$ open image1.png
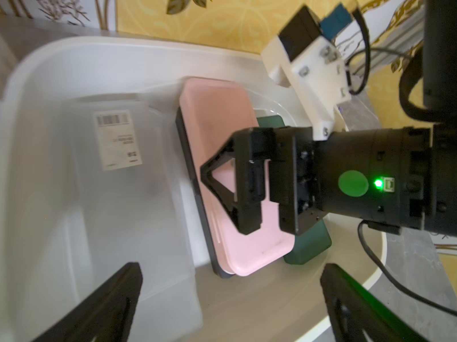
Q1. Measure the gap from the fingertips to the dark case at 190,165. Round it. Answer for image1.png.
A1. approx 15 centimetres

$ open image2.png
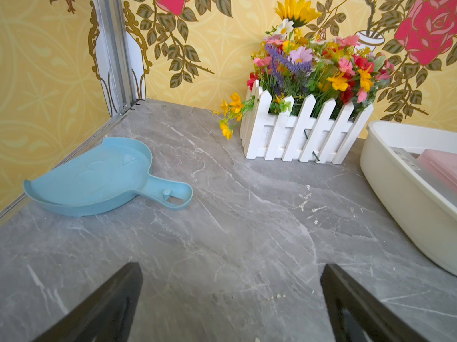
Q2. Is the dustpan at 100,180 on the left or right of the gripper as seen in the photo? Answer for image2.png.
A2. The answer is left.

